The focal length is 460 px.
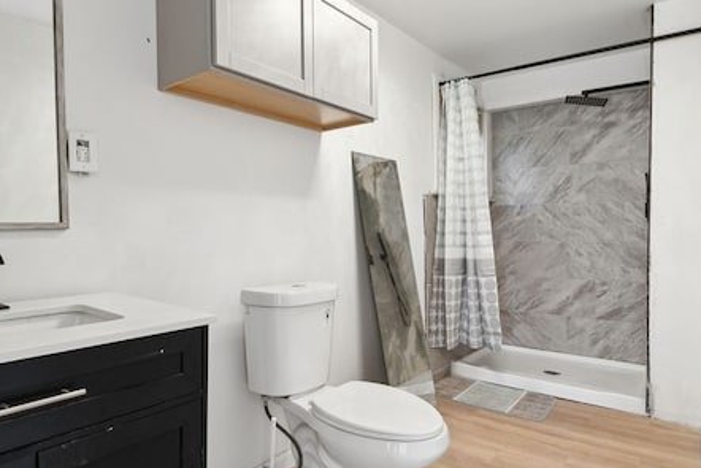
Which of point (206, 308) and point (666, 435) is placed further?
point (666, 435)

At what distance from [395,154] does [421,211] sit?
0.47 m

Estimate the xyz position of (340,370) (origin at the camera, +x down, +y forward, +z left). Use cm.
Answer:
(73, 251, 6)

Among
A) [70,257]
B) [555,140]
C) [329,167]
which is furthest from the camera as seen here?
[555,140]

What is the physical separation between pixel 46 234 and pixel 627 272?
3725mm

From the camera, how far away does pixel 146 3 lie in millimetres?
1542

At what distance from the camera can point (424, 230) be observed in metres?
3.20

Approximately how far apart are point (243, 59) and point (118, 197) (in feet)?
2.04

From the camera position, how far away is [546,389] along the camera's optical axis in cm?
317

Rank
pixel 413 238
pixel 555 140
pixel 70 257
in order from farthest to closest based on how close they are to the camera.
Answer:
1. pixel 555 140
2. pixel 413 238
3. pixel 70 257

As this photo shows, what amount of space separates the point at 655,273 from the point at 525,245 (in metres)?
1.21

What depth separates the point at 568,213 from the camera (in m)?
3.75

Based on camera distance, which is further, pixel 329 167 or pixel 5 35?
pixel 329 167

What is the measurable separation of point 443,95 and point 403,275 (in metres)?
1.38

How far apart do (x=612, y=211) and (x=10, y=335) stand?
3793 mm

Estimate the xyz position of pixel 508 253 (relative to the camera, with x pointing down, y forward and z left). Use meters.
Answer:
(0.15, 4.03, -1.33)

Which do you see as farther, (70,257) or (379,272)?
(379,272)

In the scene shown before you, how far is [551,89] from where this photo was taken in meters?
3.43

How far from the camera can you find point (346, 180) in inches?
99.8

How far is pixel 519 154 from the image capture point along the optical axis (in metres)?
3.94

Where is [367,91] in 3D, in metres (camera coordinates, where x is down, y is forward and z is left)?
(-0.66, 2.09, -0.07)

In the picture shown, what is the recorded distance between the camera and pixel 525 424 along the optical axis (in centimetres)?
269

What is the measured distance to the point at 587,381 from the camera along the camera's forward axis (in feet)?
11.2
